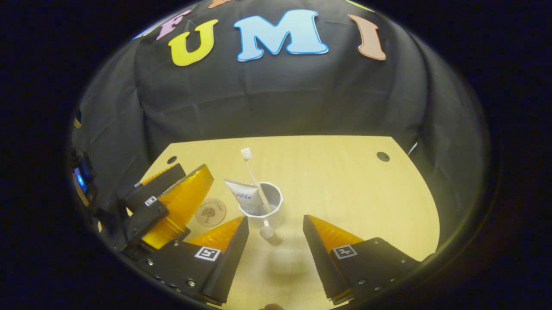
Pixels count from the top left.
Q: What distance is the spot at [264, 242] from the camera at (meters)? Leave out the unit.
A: 0.233
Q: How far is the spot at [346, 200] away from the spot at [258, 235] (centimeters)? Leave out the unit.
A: 22.3
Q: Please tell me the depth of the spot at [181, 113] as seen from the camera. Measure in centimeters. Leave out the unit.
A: 58.2
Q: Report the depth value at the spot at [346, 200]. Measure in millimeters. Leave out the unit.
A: 288
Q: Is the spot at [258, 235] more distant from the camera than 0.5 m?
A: no
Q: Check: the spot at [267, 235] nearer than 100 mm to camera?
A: no
